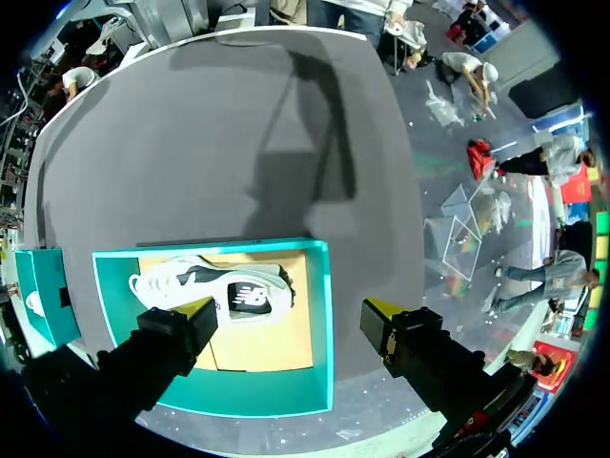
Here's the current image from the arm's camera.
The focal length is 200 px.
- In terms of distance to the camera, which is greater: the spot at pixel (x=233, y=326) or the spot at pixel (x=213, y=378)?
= spot at pixel (x=213, y=378)
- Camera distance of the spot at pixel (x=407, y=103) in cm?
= 129.3
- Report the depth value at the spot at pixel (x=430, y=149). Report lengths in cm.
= 131.2
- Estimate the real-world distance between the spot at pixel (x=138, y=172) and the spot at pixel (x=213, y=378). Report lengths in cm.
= 47.7
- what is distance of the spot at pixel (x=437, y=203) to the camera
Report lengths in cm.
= 130.3
